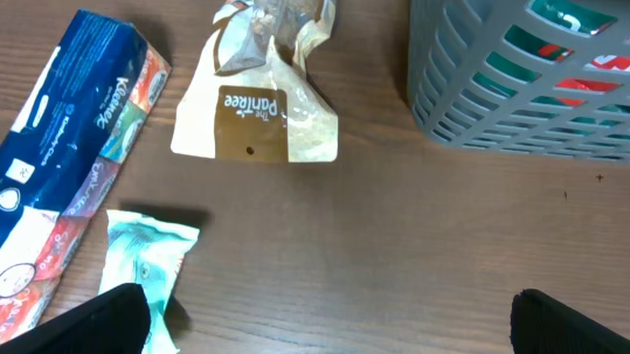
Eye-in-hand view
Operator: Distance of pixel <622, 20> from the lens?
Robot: 11.0 centimeters
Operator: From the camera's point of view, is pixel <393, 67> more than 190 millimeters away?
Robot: yes
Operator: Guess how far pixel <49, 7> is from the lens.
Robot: 39.6 centimeters
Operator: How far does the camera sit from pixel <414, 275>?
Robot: 33.2 centimeters
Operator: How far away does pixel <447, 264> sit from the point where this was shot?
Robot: 33.3 centimeters
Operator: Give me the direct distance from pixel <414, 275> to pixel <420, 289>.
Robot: 1.3 centimeters
